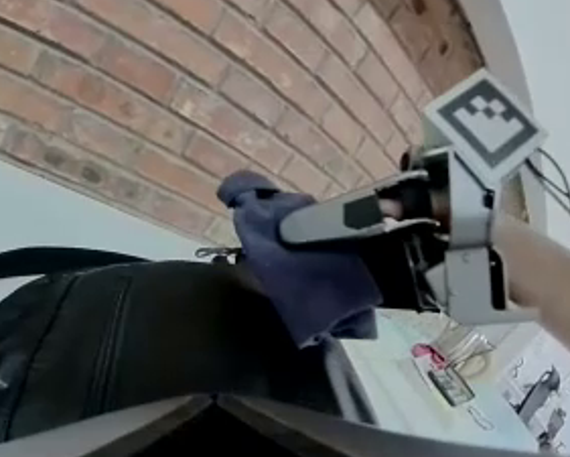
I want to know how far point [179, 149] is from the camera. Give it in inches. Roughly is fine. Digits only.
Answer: 18
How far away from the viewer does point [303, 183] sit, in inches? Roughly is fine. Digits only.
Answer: 24
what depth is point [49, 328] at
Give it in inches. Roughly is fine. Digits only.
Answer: 6
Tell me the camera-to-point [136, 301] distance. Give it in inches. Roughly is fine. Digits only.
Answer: 8
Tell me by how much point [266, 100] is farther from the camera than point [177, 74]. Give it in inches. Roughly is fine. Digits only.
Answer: 3
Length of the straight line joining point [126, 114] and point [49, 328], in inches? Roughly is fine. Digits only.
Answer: 14
